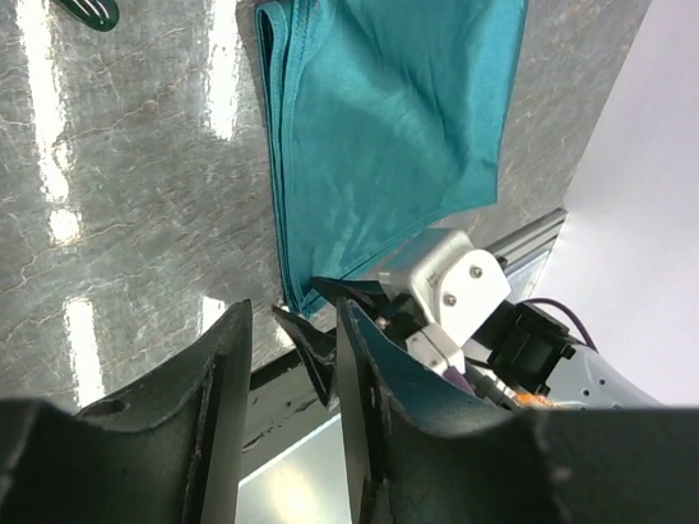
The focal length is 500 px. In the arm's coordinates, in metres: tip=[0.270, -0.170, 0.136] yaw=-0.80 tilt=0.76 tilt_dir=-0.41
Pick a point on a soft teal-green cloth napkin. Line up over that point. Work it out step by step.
Soft teal-green cloth napkin: pixel (390, 51)
Going straight down, the gripper lands at: (107, 164)
Error right in the picture ≈ 0.194 m
Error up in the picture ≈ 0.018 m
Picture right, in the arm's axes = (cos(yaw), sin(yaw)) = (cos(-0.80), sin(-0.80)) = (0.697, -0.717)
Picture up, in the arm's axes = (-sin(yaw), cos(yaw)) = (0.717, 0.697)
Move = error right × picture right + error up × picture up = 0.194 × (0.697, -0.717) + 0.018 × (0.717, 0.697) = (0.148, -0.127) m
Goal = tip + move = (0.270, -0.170) + (0.148, -0.127) = (0.418, -0.297) m
Distance to move = √(0.148² + (-0.127)²) = 0.195 m
Lined up before moving (within 0.02 m)? 0.195 ≥ 0.02, so no
